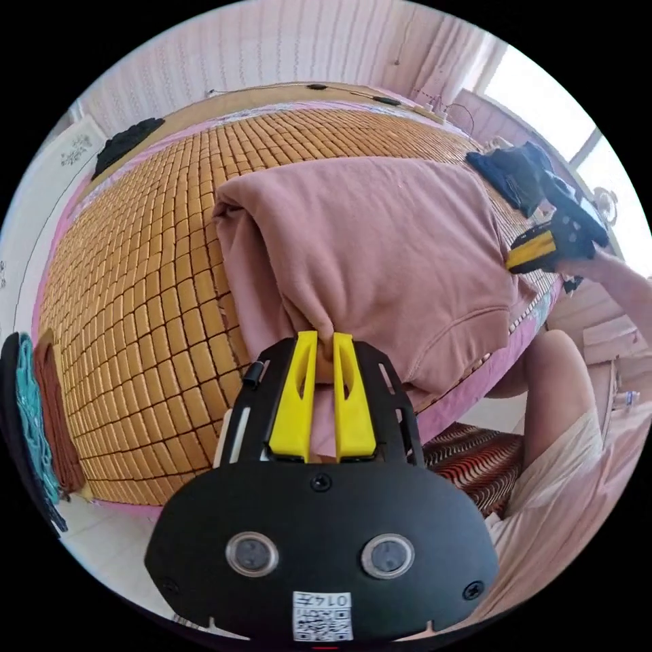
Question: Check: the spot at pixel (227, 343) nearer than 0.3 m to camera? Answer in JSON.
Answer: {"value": true}

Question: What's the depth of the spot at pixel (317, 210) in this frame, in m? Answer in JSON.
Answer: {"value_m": 0.164}

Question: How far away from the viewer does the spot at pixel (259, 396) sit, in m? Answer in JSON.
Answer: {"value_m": 0.076}

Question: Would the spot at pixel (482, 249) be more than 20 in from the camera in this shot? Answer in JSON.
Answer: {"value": false}

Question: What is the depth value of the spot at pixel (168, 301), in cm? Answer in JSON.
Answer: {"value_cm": 16.9}

